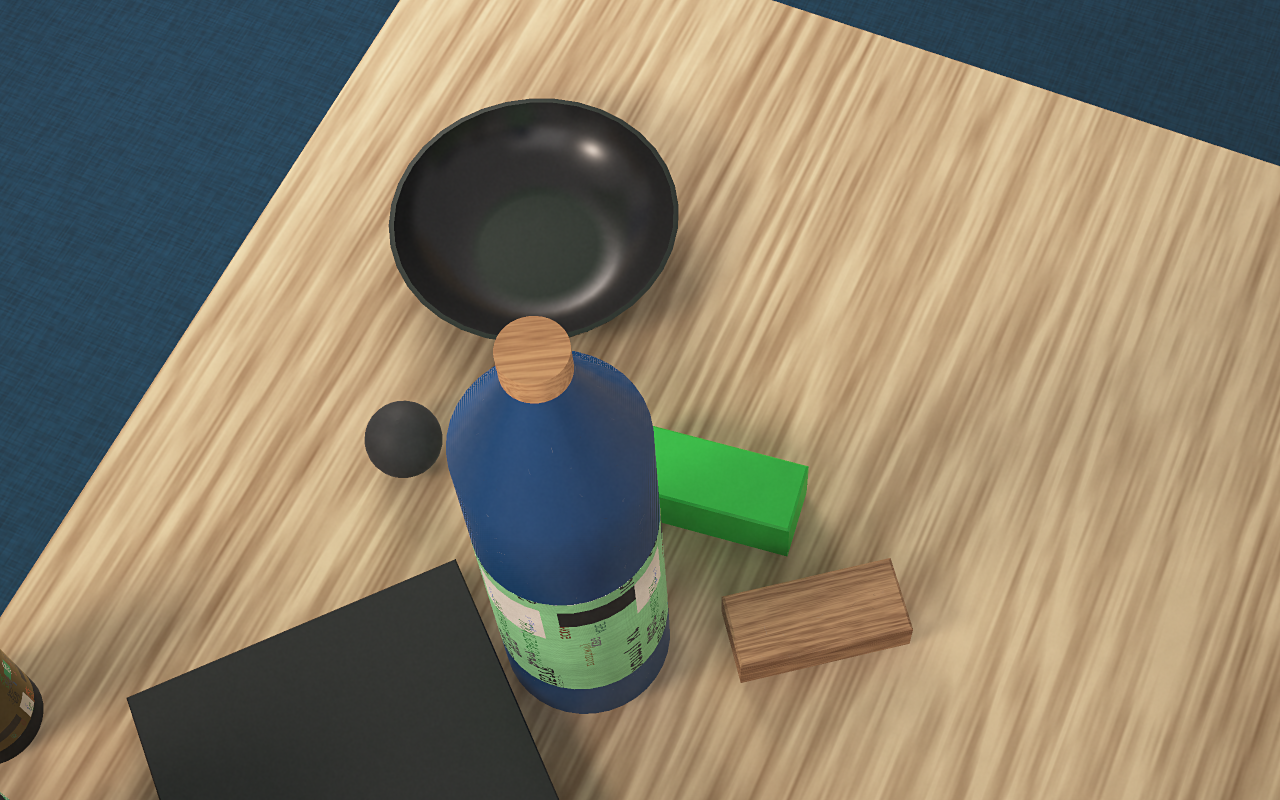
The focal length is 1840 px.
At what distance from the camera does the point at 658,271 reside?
1.043 meters

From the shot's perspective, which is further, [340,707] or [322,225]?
[322,225]

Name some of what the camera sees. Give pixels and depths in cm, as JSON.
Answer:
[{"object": "block", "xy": [816, 620], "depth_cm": 95.4}, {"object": "ball", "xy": [403, 439], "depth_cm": 99.6}]

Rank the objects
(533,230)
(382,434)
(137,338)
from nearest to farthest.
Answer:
(382,434), (533,230), (137,338)

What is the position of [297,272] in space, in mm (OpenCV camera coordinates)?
(-204, -76, 1096)

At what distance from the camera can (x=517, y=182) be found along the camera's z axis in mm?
1113

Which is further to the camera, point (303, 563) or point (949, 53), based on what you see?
point (949, 53)

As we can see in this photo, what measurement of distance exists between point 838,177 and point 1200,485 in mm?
280

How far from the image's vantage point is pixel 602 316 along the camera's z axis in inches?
41.25

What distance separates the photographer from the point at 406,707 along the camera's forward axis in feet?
3.102

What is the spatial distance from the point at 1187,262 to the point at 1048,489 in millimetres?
172

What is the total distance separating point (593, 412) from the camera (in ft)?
2.417

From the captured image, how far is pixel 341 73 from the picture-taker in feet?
6.604

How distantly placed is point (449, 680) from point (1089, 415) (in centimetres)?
38.3

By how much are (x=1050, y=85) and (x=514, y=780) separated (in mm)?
1267

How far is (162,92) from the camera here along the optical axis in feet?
6.600

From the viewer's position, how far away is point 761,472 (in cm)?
98.3

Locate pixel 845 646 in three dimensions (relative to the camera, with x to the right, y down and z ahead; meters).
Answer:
(0.106, 0.127, 0.951)
